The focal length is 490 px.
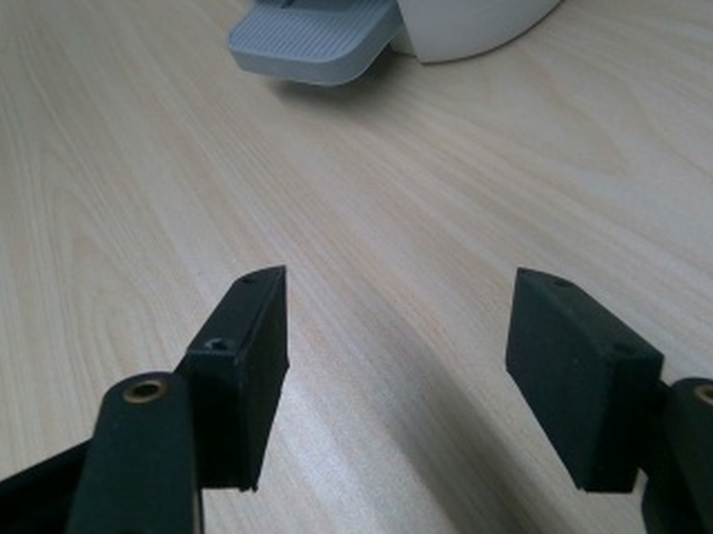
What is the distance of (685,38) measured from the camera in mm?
162

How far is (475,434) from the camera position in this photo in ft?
0.416

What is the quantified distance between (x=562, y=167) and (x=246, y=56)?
126mm

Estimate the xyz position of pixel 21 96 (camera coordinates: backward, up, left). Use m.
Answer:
(-0.298, 0.107, 0.210)

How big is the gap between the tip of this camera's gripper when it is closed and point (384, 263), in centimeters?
4.8

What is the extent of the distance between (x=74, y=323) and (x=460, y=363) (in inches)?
6.04

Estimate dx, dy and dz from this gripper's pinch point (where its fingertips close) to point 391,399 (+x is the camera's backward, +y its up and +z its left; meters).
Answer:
(-0.026, -0.031, -0.002)

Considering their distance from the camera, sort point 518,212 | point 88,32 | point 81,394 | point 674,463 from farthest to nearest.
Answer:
1. point 88,32
2. point 81,394
3. point 518,212
4. point 674,463

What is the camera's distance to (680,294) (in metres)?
0.126

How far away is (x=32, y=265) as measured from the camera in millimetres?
219

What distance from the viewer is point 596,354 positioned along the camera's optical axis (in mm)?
69

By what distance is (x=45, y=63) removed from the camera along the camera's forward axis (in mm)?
308

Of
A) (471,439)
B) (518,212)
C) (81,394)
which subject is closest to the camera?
(471,439)

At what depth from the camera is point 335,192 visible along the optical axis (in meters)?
0.180

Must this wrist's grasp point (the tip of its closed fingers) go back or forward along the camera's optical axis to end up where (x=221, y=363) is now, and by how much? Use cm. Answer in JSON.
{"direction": "back", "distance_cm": 4.4}

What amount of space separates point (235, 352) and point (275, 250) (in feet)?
0.361

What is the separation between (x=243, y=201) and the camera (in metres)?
0.193

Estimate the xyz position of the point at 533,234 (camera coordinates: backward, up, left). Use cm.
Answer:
(-14.7, 1.0, -5.4)

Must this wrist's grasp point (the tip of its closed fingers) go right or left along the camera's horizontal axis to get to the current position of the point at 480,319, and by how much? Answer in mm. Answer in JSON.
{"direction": "right", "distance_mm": 28}

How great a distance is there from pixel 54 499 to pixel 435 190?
13.7 cm

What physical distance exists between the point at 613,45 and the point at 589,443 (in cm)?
15.4

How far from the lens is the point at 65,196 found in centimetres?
23.4

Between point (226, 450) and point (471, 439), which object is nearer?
point (226, 450)

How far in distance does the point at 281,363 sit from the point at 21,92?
31.2 cm

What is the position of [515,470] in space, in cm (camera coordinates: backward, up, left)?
(-12.0, -5.0, -3.9)

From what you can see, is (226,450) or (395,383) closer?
(226,450)

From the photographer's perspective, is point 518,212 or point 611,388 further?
point 518,212
